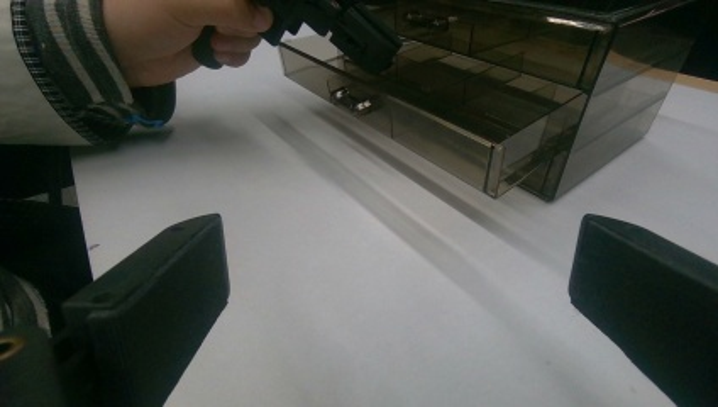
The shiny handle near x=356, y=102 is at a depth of 23.4 centimetres.
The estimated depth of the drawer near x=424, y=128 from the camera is 19.9 centimetres.
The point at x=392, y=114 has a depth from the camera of 21.7 centimetres.
